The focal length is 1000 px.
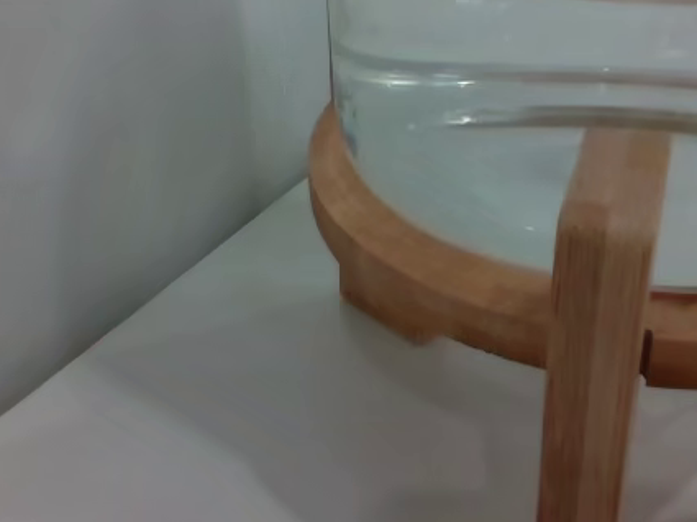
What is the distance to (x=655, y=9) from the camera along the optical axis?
6.80 inches

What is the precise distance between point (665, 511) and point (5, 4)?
0.766 ft

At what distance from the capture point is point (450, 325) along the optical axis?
0.672 ft

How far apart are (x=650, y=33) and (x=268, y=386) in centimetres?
19.0

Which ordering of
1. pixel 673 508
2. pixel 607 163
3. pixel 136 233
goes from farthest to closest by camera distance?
pixel 136 233 → pixel 673 508 → pixel 607 163

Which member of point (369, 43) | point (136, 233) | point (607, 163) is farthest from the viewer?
point (136, 233)

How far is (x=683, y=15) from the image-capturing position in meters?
0.17

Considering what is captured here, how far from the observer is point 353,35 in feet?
0.73

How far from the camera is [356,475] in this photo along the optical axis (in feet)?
0.97

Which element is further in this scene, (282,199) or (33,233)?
(282,199)

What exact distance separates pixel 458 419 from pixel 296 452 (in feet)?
0.17

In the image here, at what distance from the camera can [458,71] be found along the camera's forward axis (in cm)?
19.8

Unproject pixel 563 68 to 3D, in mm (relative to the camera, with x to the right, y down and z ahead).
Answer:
(39, -35, 185)

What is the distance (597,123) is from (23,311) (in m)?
0.21

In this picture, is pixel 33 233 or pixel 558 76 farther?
pixel 33 233

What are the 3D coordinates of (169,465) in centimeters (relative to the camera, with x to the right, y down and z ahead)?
(-5.4, 6.2, 30.2)

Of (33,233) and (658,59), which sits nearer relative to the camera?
(658,59)

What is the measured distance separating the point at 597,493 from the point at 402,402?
0.14m

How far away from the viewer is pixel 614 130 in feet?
0.57

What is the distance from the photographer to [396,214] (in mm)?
222

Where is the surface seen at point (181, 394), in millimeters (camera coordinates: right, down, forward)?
(-55, 44, 327)

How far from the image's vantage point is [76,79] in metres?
0.31

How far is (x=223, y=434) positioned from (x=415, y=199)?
0.417 ft
